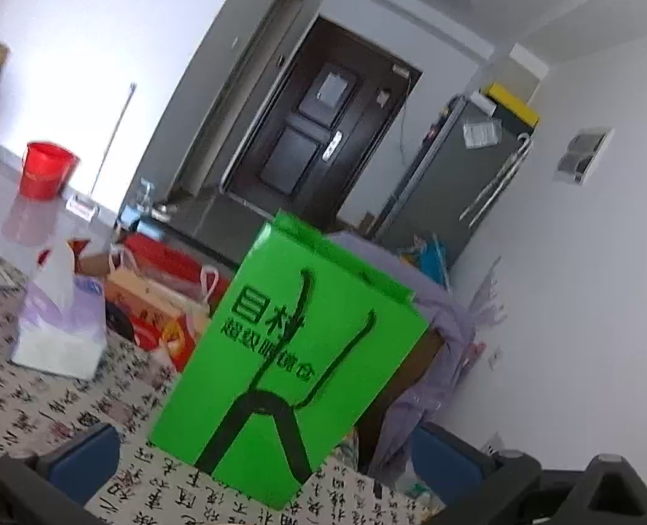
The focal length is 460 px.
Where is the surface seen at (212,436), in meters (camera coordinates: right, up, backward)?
(-0.117, -0.185, -0.453)

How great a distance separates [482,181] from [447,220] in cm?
37.1

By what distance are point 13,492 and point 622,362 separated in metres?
1.503

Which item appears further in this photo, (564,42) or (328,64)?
(328,64)

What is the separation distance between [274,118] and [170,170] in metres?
1.890

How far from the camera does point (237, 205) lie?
4.697 meters

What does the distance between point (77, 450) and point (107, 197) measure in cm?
292.7

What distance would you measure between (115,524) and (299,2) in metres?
4.249

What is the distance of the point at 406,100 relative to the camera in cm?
464.8

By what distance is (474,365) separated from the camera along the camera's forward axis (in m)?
2.043

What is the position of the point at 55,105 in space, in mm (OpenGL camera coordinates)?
(-1697, 1081, -2503)

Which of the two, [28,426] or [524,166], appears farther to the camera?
[524,166]

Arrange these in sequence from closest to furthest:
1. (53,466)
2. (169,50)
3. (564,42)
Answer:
(53,466) → (169,50) → (564,42)

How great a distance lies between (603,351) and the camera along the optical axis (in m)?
1.286

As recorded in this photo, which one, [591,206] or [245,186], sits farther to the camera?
[245,186]

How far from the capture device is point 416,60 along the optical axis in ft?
14.821

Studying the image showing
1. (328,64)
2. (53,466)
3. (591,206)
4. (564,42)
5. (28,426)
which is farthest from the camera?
(328,64)

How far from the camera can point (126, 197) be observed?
8.877ft

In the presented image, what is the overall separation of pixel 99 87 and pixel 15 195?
2.784 ft

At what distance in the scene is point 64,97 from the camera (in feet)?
8.158

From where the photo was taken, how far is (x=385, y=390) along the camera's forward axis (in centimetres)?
114.0

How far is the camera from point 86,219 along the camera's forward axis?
100.29 inches

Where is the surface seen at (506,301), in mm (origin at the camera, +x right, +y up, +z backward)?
(902, -171, -2127)
